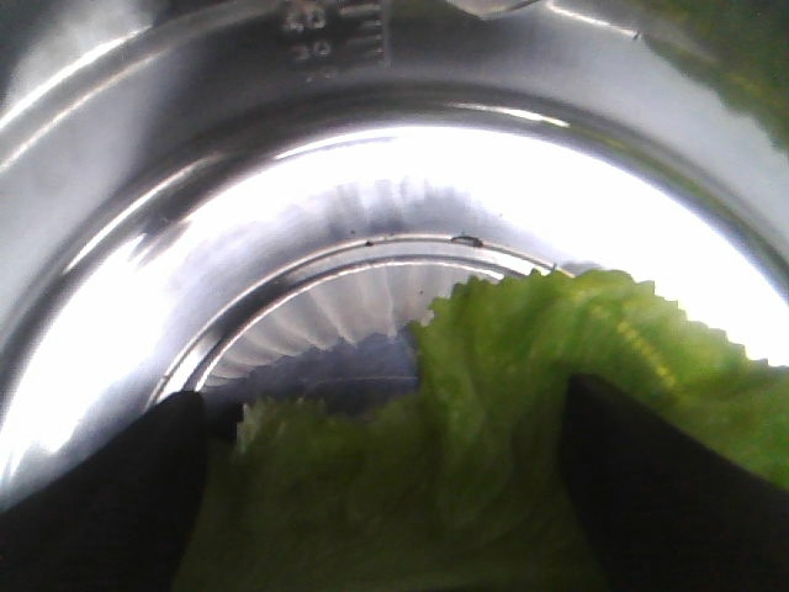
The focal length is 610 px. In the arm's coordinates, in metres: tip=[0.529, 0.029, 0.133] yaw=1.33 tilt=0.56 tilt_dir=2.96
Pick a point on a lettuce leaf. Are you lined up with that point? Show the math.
Lettuce leaf: at (493, 408)
Where the gripper would land: (382, 423)
Error right in the image ≈ 0.021 m
Error up in the image ≈ 0.003 m
Image right, in the arm's axes = (cos(yaw), sin(yaw)) = (cos(1.33), sin(1.33)) = (0.238, 0.971)
Image up, in the arm's axes = (-sin(yaw), cos(yaw)) = (-0.971, 0.238)
Move = error right × image right + error up × image up = 0.021 × (0.238, 0.971) + 0.003 × (-0.971, 0.238) = (0.002, 0.021) m
New position = tip + move = (0.529, 0.029) + (0.002, 0.021) = (0.531, 0.050) m
Distance to move = √(0.002² + 0.021²) = 0.021 m
Lined up (within 0.02 m)? 0.021 ≥ 0.02, so no
